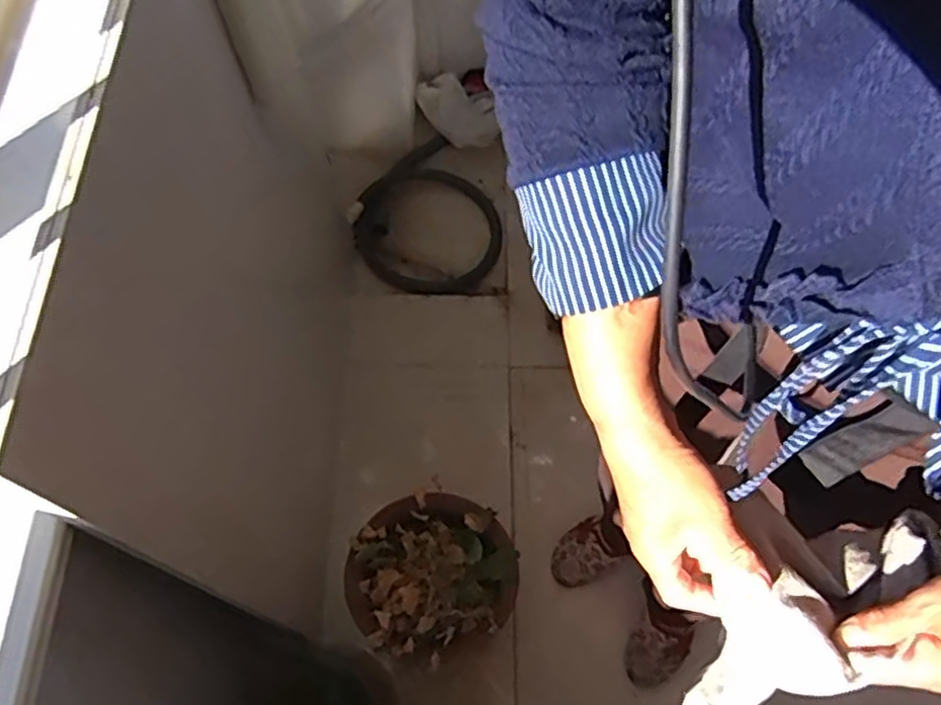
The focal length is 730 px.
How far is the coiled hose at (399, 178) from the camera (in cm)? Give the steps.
Edges: (382, 175), (474, 294)
Physical span ≈ 31.1 cm
Apparent span = √((474 - 382)² + (294 - 175)²) = 150 px
Distance = focal length · physical span / apparent span = 730 · 31.1 / 150 = 151.4 cm
